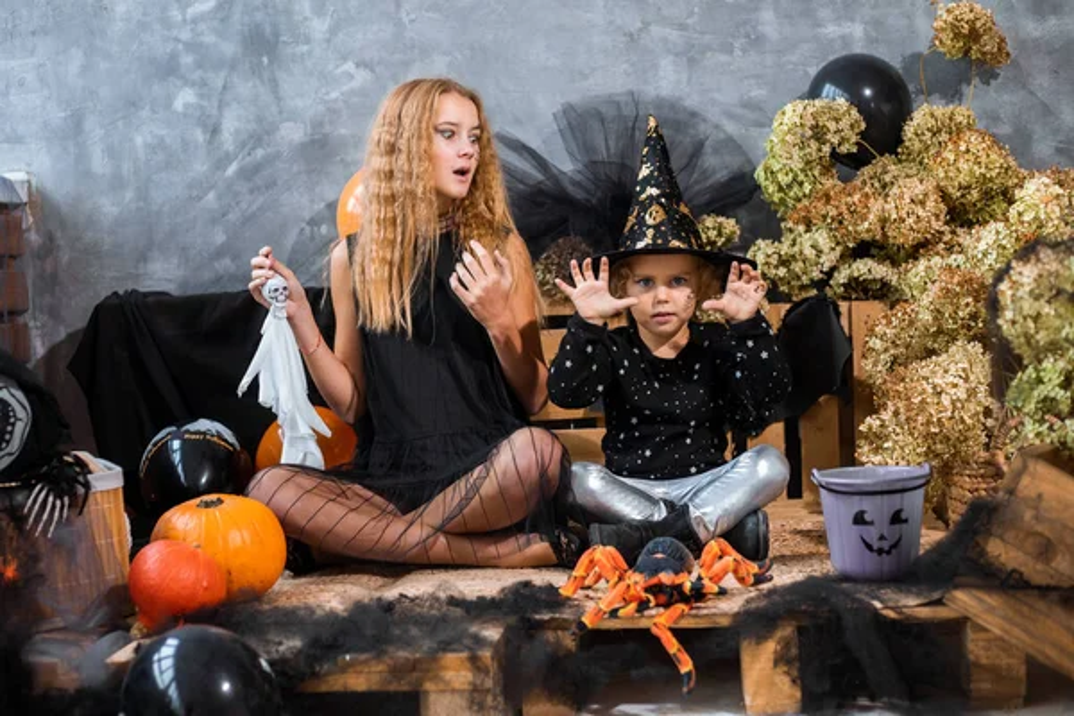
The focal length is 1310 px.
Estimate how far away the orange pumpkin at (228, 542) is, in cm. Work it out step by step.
Opposite edges: (170, 508), (274, 585)
True span ≈ 27.2 cm
Span in pixels = √((274 − 170)² + (585 − 508)²) = 129 px
Depth = focal length × true span / span in pixels = 1310 × 27.2 / 129 = 276.2 cm
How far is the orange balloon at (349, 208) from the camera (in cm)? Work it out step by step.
Opposite edges: (362, 168), (340, 239)
True span ≈ 20.1 cm
Span in pixels = √((362 − 340)² + (239 − 168)²) = 74 px
Depth = focal length × true span / span in pixels = 1310 × 20.1 / 74 = 355.8 cm
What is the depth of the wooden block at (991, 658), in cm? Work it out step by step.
Opposite edges: (974, 621), (974, 705)
True span ≈ 15.2 cm
Span in pixels = 705 − 621 = 84 px
Depth = focal length × true span / span in pixels = 1310 × 15.2 / 84 = 237.0 cm
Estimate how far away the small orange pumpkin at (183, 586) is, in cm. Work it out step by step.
Opposite edges: (128, 587), (227, 587)
True span ≈ 19.6 cm
Span in pixels = 227 − 128 = 99 px
Depth = focal length × true span / span in pixels = 1310 × 19.6 / 99 = 259.4 cm
